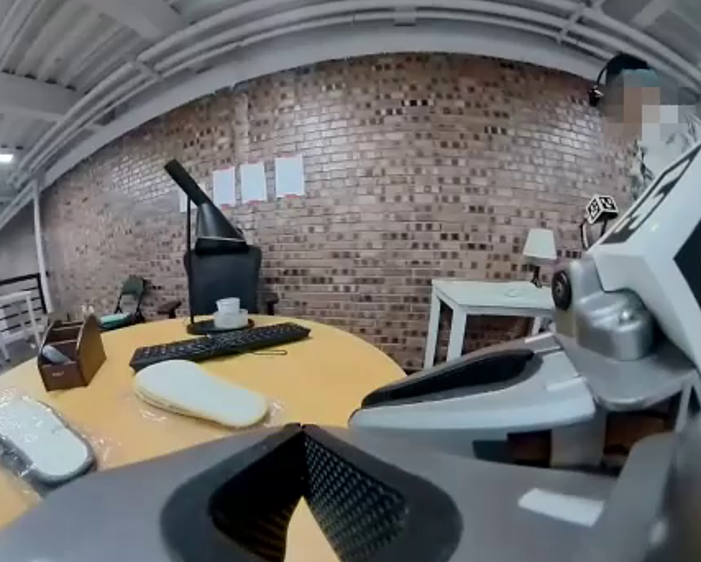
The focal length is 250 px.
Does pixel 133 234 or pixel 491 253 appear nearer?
pixel 491 253

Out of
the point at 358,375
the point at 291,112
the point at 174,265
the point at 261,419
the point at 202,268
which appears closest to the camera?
the point at 261,419

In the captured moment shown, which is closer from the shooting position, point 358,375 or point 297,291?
point 358,375

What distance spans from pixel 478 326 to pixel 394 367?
150.2 centimetres

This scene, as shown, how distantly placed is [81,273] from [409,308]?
3.991 meters

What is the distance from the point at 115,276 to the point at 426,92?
3462 mm

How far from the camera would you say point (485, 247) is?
5.474ft

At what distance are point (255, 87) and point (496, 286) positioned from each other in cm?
227.4

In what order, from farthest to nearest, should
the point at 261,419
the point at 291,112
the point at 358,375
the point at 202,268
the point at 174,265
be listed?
the point at 174,265, the point at 291,112, the point at 202,268, the point at 358,375, the point at 261,419

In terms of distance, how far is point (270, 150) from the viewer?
1.714 meters

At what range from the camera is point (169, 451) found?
0.709 ft

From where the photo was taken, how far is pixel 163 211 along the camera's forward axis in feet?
6.138

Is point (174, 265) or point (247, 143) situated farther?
point (174, 265)

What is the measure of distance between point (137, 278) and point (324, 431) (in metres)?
2.815

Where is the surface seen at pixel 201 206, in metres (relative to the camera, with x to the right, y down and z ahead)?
(-0.421, -0.228, 0.623)

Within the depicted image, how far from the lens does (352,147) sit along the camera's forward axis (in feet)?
5.447

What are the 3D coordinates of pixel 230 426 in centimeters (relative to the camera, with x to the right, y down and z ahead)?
(-15.6, 19.8, 27.3)

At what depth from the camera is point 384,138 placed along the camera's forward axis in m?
1.632

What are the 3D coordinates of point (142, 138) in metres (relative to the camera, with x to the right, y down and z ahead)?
(-1.992, -1.521, 1.782)

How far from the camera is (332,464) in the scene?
2.93 inches

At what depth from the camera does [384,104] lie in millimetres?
1592

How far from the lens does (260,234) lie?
1811 mm

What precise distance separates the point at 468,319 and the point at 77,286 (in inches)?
181.05
